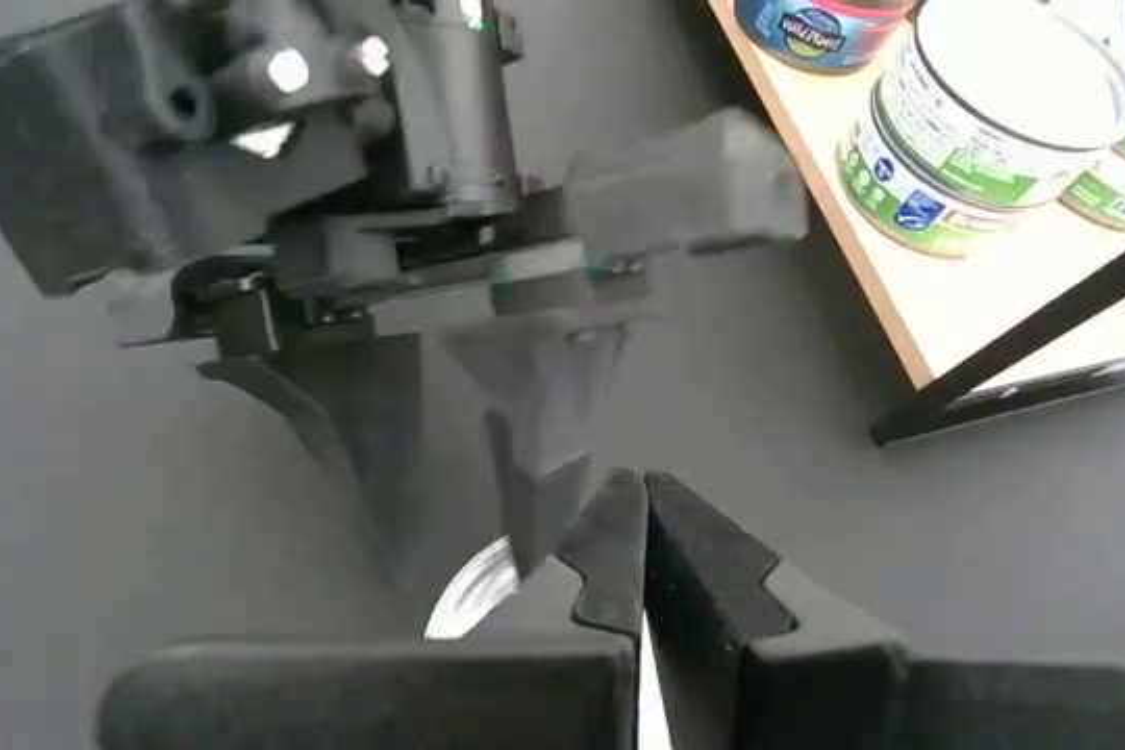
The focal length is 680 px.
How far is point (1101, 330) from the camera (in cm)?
28.3
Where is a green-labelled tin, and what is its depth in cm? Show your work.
Position in the image: (928, 219)
Edge pixels: (840, 145), (977, 243)
Size in pixels = √((977 − 840)² + (243 − 145)²) = 168 px
Real size ≈ 6.9 cm
Depth = focal length × real size / size in pixels = 680 × 6.9 / 168 = 27.9 cm
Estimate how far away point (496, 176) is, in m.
0.153
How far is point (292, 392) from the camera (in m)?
0.174
